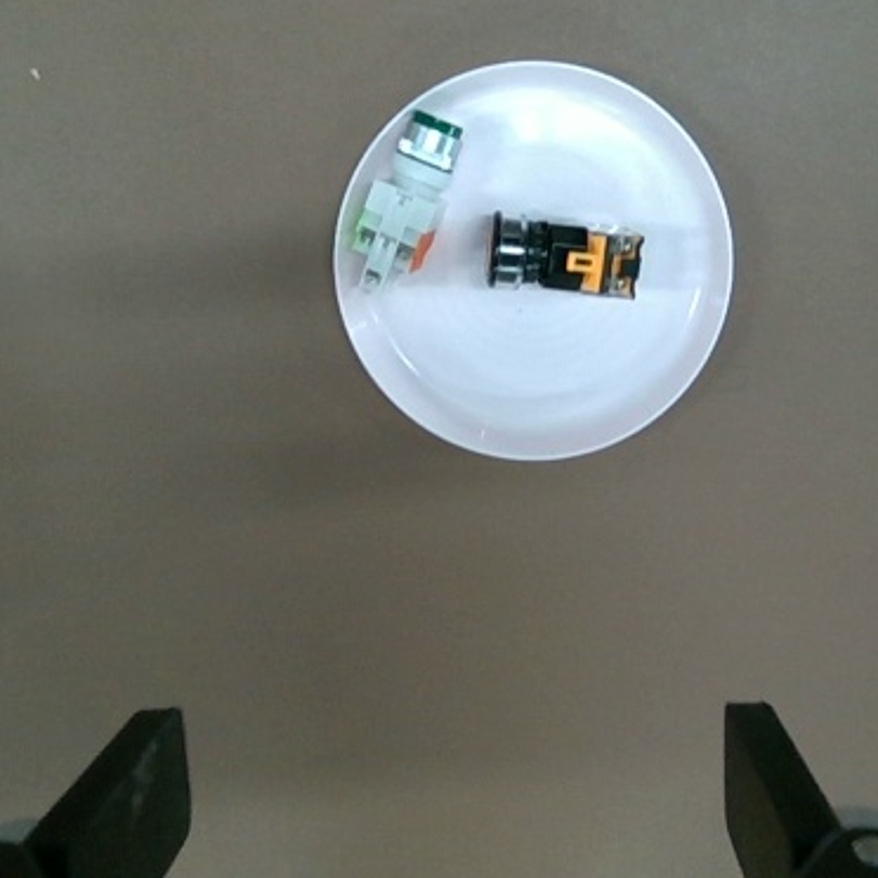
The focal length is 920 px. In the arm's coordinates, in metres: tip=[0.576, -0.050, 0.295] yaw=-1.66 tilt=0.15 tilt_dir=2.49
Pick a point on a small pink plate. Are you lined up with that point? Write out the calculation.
Small pink plate: pixel (534, 421)
Spot straight below the gripper: (534, 367)
Gap right in the image ≈ -0.001 m
Gap up in the image ≈ -0.026 m
Image right, in the arm's axes = (cos(yaw), sin(yaw)) = (cos(-1.66), sin(-1.66)) = (-0.089, -0.996)
Image up, in the arm's axes = (-sin(yaw), cos(yaw)) = (0.996, -0.089)
Move = gap right × image right + gap up × image up = -0.001 × (-0.089, -0.996) + (-0.026) × (0.996, -0.089) = (-0.026, 0.003) m
New position = tip + move = (0.576, -0.050) + (-0.026, 0.003) = (0.550, -0.047) m
Length of the move = √((-0.026)² + 0.003²) = 0.026 m
Lined up (within 0.02 m)? 0.026 ≥ 0.02, so no
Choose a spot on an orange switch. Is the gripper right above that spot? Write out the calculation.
Orange switch: pixel (565, 258)
Spot straight below the gripper: (534, 367)
Gap right in the image ≈ 0.015 m
Gap up in the image ≈ 0.058 m
Image right, in the arm's axes = (cos(yaw), sin(yaw)) = (cos(-1.66), sin(-1.66)) = (-0.089, -0.996)
Image up, in the arm's axes = (-sin(yaw), cos(yaw)) = (0.996, -0.089)
Move = gap right × image right + gap up × image up = 0.015 × (-0.089, -0.996) + 0.058 × (0.996, -0.089) = (0.056, -0.020) m
New position = tip + move = (0.576, -0.050) + (0.056, -0.020) = (0.632, -0.070) m
Length of the move = √(0.056² + (-0.020)²) = 0.059 m
Lined up (within 0.02 m)? 0.059 ≥ 0.02, so no
